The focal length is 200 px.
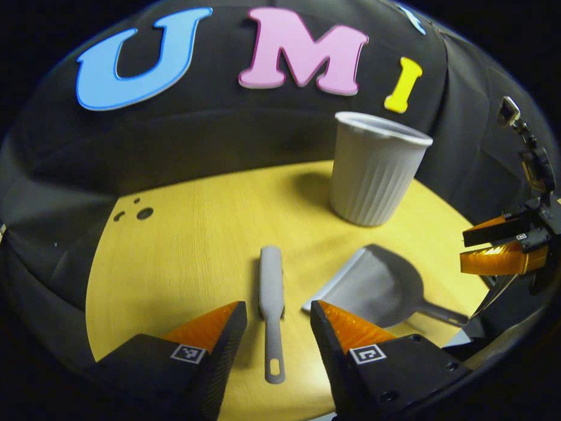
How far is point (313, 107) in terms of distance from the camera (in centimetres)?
43.7

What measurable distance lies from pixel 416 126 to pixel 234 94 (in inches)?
27.97

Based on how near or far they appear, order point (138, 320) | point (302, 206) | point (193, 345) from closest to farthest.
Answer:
point (193, 345) → point (138, 320) → point (302, 206)

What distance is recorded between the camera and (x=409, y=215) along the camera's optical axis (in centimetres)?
43.0

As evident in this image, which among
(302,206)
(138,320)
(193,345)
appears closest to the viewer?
(193,345)

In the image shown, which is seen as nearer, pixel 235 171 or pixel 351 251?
pixel 351 251

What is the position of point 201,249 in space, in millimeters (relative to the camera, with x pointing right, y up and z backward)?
(-149, -83, -341)

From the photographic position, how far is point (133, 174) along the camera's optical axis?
394 mm

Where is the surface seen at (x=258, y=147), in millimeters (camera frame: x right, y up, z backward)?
(-59, 192, -493)

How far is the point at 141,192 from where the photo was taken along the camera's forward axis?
1.559 ft

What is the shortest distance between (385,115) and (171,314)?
0.818 metres

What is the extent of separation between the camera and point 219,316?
106 mm

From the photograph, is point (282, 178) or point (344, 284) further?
point (282, 178)

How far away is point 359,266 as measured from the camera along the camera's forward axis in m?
0.313

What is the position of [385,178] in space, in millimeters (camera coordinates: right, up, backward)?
(181, 63, -296)

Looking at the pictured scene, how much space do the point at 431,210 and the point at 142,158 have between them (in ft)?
2.645

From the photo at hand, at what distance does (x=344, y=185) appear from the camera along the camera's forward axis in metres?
0.362

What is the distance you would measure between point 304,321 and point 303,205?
295 millimetres

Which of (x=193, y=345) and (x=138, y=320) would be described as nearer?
(x=193, y=345)

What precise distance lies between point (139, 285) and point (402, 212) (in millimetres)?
617

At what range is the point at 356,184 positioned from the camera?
33.7 centimetres

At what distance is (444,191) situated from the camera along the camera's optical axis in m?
0.624

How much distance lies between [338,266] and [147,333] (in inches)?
13.89
